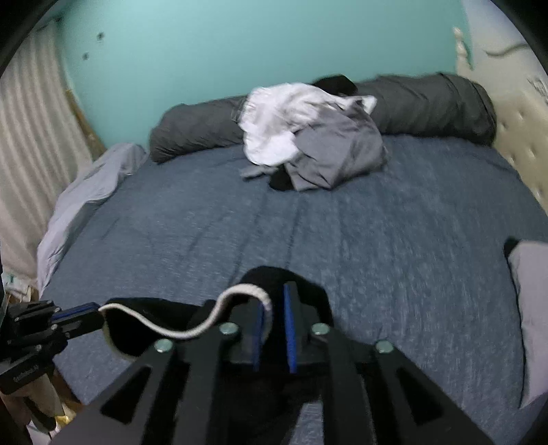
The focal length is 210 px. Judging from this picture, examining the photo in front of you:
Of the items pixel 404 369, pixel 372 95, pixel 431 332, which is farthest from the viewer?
pixel 372 95

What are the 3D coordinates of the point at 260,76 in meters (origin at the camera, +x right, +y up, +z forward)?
(-0.069, 0.834, 0.880)

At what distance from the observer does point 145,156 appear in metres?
1.216

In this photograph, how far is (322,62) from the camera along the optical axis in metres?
0.757

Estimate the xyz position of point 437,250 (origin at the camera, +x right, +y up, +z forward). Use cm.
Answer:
(34.9, -3.1, 35.0)

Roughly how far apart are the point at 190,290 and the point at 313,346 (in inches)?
16.60

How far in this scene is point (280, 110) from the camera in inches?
26.25

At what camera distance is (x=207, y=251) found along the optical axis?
19.73 inches

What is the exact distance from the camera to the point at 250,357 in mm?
65

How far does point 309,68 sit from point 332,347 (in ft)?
3.767

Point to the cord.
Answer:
[212, 315]

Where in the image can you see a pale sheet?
(86, 192)

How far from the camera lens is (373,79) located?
713 mm

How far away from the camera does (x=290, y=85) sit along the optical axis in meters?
0.668

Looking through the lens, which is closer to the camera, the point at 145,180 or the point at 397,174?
the point at 397,174

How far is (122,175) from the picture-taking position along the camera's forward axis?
1.038 metres

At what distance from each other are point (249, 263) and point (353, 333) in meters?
0.257

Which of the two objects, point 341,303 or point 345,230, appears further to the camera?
point 345,230

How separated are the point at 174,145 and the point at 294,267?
905mm
